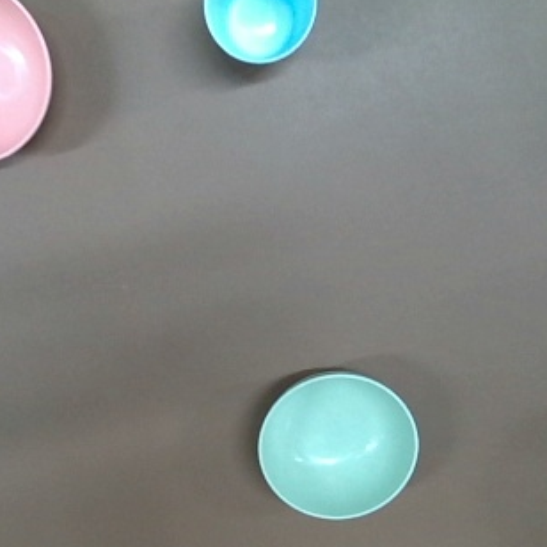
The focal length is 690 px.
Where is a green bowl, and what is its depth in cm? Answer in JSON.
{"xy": [338, 443], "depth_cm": 62.7}
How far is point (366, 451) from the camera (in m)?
0.624
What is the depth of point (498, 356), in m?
0.610
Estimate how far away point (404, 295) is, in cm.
59.9
